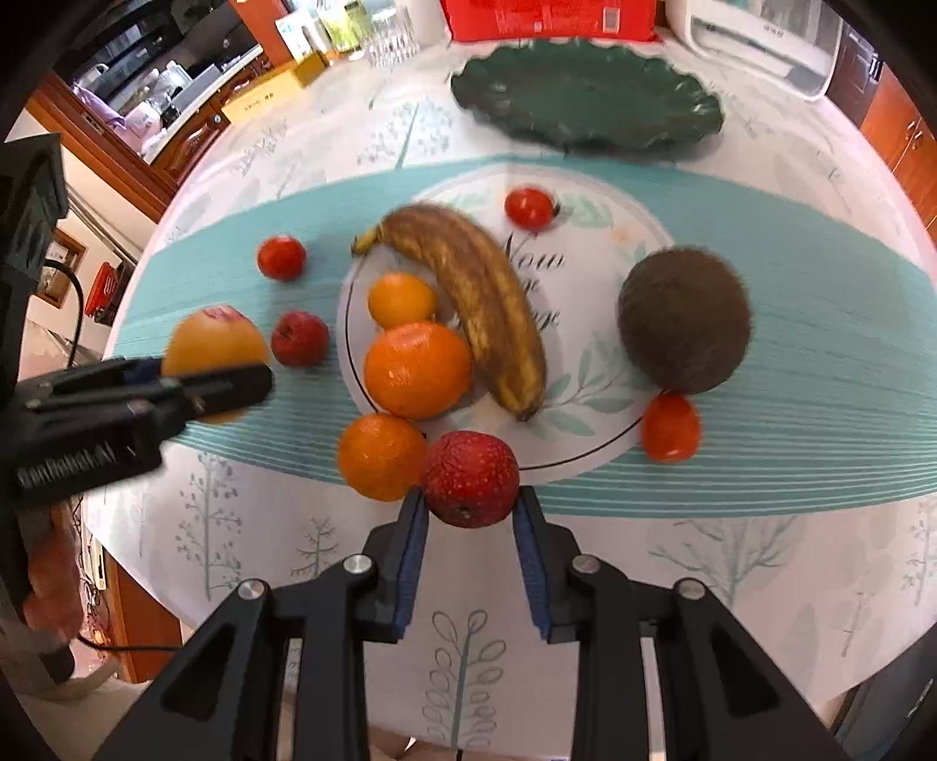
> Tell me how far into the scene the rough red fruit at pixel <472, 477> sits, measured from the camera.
106 millimetres.
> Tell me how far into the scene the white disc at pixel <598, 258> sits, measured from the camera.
177 millimetres.
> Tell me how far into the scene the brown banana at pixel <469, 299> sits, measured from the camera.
152 millimetres.
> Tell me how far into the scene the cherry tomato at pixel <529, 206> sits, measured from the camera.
171 millimetres.
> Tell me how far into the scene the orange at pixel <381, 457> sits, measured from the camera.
138 millimetres.
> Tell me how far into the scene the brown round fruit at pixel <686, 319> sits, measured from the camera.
106 millimetres.
